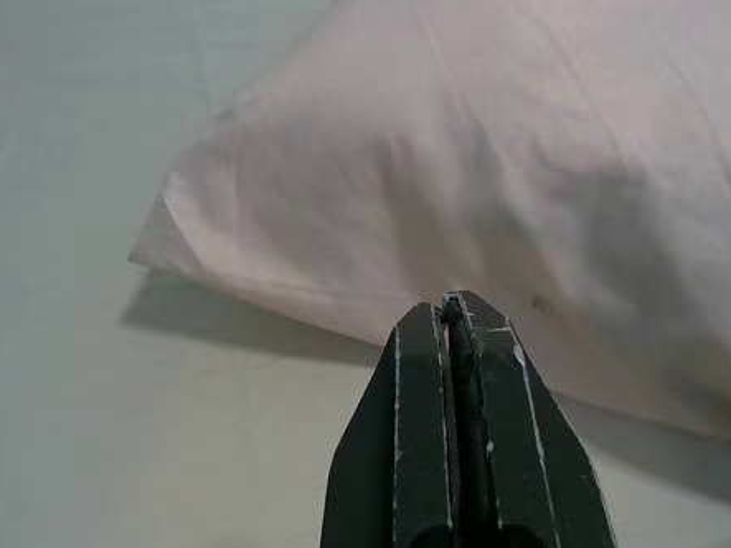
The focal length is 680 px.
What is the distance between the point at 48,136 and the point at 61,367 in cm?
23.9

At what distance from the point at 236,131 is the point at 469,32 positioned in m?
0.103

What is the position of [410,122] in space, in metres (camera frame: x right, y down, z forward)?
(0.015, -0.054, 0.238)

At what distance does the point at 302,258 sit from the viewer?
283 millimetres

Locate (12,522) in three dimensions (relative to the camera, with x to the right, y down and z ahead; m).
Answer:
(-0.159, 0.112, 0.314)

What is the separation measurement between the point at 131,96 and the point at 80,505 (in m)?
0.340

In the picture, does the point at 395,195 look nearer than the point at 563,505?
No

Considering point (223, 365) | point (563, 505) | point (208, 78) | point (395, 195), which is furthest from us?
point (208, 78)

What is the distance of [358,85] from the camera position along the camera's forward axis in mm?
251

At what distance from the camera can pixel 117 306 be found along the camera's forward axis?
380mm

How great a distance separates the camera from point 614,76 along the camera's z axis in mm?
217

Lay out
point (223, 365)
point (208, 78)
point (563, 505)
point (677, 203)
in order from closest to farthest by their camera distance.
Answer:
point (563, 505), point (677, 203), point (223, 365), point (208, 78)

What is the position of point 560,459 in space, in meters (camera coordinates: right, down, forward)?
(0.021, 0.020, 0.072)

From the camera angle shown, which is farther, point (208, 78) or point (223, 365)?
point (208, 78)

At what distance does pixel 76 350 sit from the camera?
1.208 feet

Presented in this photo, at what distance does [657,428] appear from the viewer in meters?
0.270

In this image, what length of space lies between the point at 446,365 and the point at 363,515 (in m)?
0.024

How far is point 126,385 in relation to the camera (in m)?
0.343

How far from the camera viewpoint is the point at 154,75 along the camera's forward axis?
21.85 inches

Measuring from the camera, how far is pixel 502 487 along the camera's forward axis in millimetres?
67

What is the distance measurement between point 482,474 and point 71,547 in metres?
0.285

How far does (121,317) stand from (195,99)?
0.694 ft

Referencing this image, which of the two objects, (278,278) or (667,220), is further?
(278,278)
